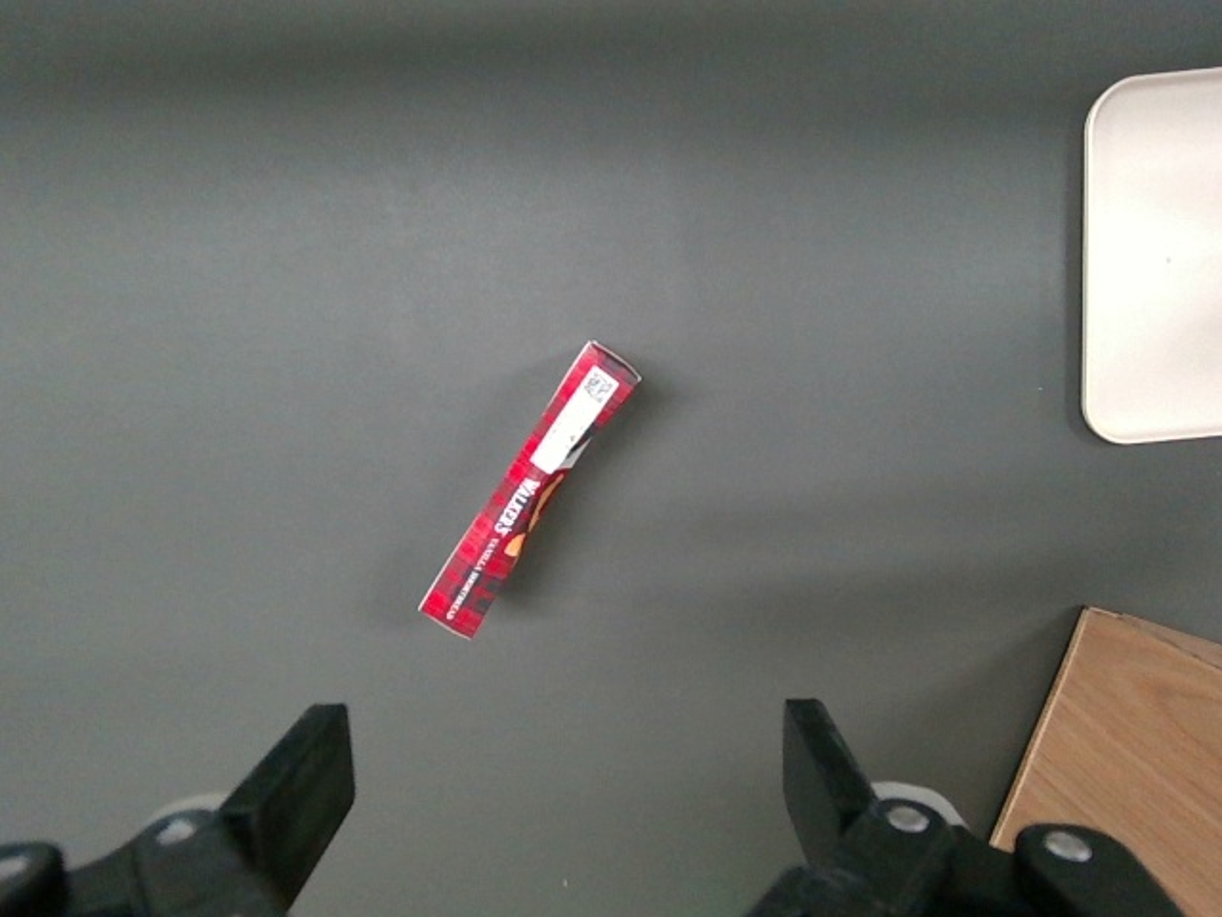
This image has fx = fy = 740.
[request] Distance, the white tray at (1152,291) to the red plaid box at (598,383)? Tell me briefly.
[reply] 0.429 m or so.
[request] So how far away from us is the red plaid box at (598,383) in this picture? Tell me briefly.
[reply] Close to 0.478 m.
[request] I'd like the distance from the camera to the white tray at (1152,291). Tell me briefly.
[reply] About 0.553 m.
